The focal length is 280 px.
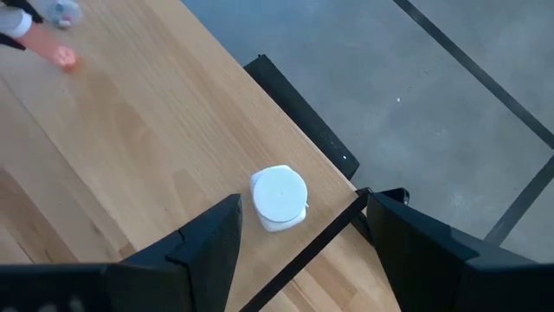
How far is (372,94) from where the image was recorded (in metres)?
1.47

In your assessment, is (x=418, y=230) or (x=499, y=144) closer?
(x=418, y=230)

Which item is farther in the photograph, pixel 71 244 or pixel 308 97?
pixel 308 97

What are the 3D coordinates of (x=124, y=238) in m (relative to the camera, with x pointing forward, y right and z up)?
(0.398, -0.227, -0.116)

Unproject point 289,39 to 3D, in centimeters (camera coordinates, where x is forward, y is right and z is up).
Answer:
(147.6, 3.4, 61.9)

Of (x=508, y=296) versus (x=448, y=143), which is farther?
(x=448, y=143)

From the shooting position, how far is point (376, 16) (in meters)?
1.58

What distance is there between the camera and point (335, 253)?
0.42m

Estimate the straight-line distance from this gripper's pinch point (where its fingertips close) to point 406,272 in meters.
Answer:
0.04

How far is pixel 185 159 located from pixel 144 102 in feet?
0.25

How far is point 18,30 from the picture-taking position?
0.764 feet

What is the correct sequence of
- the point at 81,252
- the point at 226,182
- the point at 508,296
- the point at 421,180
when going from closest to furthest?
1. the point at 508,296
2. the point at 226,182
3. the point at 81,252
4. the point at 421,180

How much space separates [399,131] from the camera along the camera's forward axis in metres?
1.44

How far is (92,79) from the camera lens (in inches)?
11.52

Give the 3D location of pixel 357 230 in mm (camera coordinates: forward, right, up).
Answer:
(430, 113, -113)

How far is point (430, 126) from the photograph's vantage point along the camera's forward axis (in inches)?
57.75

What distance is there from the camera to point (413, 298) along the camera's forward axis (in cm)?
7.6

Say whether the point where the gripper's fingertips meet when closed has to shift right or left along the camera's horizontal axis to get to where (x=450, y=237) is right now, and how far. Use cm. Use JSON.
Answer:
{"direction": "right", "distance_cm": 3.1}

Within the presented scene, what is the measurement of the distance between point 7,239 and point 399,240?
1.686ft

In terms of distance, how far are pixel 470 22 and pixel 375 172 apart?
112.7 cm

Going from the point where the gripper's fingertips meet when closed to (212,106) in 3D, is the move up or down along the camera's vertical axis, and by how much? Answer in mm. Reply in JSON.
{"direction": "up", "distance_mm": 73}

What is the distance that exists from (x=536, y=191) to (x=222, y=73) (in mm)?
1829

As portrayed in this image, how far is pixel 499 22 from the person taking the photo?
1.68 m

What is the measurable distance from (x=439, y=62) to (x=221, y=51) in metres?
1.62

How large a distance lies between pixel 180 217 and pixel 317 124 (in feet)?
3.32

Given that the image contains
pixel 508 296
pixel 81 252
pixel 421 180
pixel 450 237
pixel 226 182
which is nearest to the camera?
pixel 508 296

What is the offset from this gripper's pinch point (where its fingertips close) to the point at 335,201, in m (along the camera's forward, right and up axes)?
(0.177, 0.043, -0.027)
